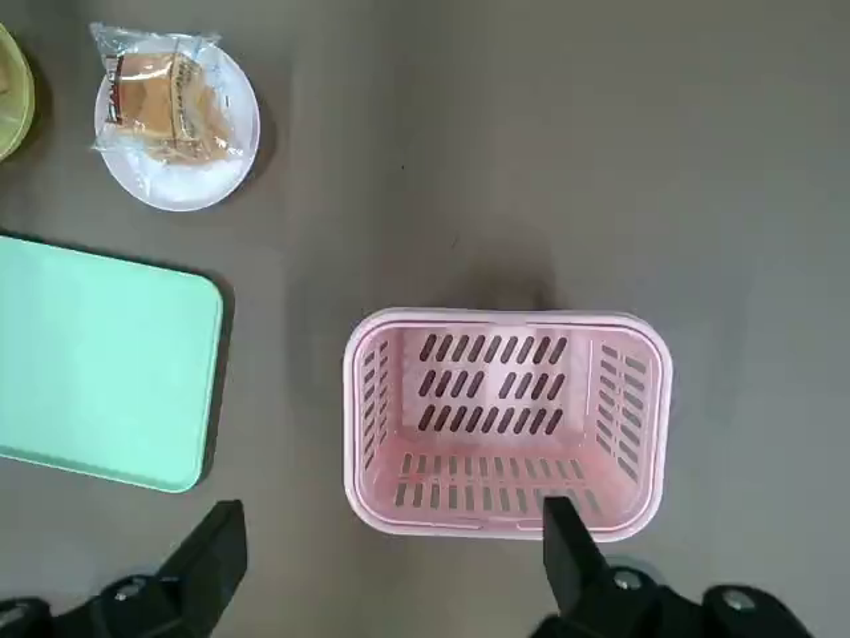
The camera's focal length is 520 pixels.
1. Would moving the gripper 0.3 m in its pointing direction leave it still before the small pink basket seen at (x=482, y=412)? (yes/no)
yes
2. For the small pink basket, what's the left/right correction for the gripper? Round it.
0.07 m to the right
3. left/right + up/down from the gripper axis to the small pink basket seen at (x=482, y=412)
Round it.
0.07 m to the right, 0.10 m down
